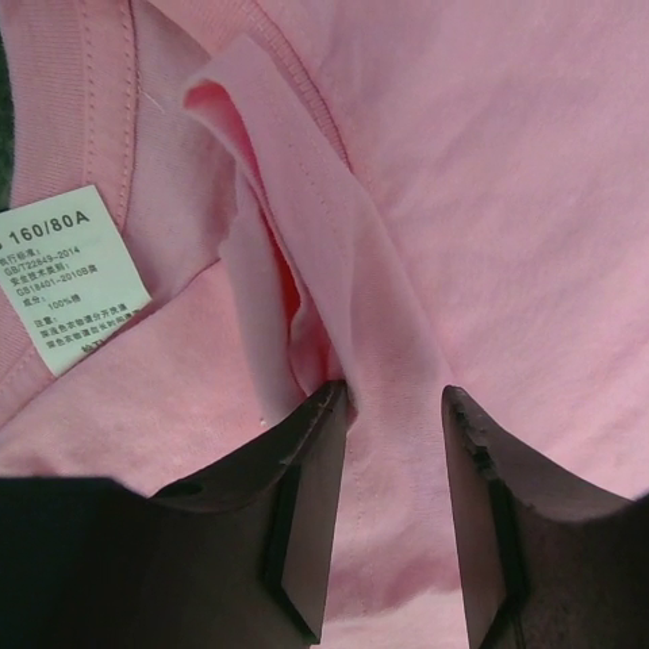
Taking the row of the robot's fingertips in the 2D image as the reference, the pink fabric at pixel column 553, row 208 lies above it.
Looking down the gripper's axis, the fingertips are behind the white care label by 1.5 cm.
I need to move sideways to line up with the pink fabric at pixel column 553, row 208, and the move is 4.9 cm to the right.
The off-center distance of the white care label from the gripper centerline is 8.3 cm to the left.
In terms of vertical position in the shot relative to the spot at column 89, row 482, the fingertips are further up.
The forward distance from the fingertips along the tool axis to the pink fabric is 5.3 cm.
